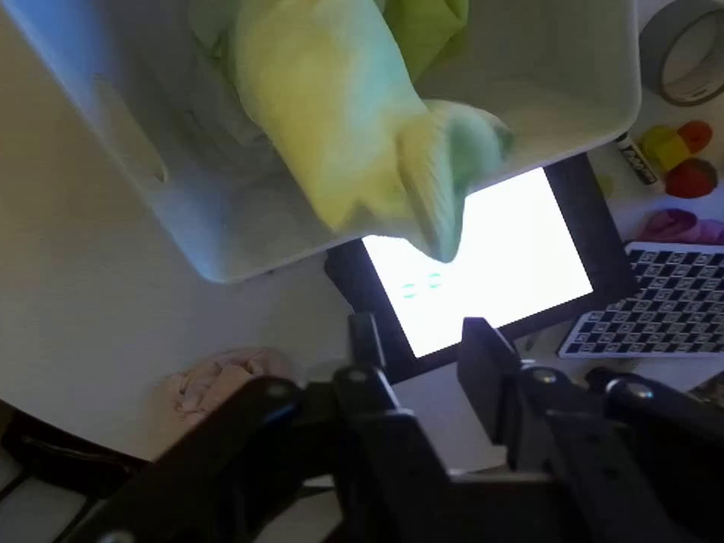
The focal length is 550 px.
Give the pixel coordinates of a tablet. column 513, row 248
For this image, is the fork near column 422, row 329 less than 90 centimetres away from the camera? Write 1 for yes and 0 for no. Not in frame
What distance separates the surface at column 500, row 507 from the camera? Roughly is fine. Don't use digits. Nine centimetres
